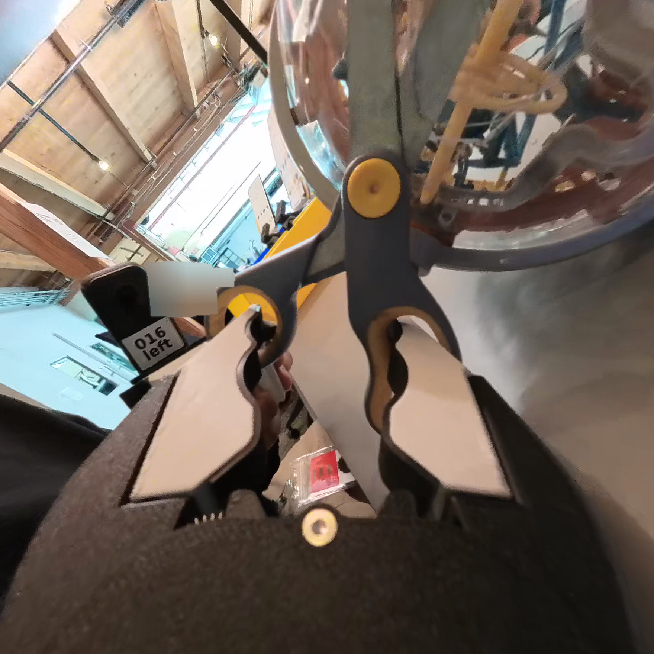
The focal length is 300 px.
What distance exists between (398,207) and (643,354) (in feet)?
0.336

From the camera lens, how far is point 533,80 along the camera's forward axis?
0.286ft

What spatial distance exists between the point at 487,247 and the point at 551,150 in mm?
37

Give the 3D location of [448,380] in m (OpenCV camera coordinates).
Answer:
(0.037, 0.016, 0.090)

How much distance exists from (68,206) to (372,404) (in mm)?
6209

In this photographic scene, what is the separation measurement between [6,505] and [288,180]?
1561mm

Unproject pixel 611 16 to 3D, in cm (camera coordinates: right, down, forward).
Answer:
(7.1, -7.7, 7.7)

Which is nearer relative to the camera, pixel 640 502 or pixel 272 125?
pixel 640 502

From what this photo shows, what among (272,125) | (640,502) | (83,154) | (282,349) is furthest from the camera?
(83,154)

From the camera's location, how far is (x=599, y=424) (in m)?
0.100

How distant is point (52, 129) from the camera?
3555 mm

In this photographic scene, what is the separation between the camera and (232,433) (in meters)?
0.073

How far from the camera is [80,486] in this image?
0.061m

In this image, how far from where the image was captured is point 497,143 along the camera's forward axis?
0.331 ft

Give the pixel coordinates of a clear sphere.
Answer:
(551, 136)

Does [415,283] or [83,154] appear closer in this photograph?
[415,283]

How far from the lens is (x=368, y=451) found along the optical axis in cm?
17.8

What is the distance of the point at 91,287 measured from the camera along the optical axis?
215 millimetres
